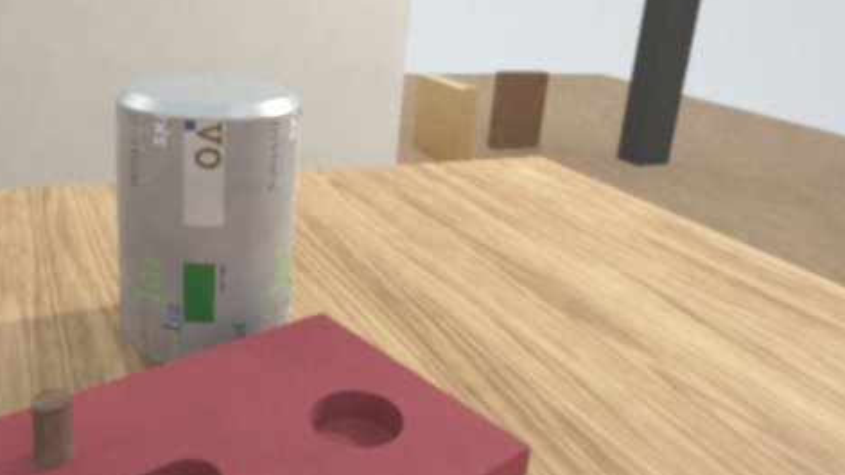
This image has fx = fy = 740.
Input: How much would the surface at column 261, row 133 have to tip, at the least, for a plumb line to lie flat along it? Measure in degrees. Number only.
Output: 0
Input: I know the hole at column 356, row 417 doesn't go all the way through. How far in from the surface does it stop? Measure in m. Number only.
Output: 0.01
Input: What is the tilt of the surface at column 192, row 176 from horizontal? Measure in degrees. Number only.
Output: 90
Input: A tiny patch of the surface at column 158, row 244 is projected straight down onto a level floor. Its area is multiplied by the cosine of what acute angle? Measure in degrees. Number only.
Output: 90
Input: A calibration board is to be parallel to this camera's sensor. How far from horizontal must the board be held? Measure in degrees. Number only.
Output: 69
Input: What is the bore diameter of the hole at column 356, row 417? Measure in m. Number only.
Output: 0.03
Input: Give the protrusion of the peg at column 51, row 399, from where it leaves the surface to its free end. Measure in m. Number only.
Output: 0.02
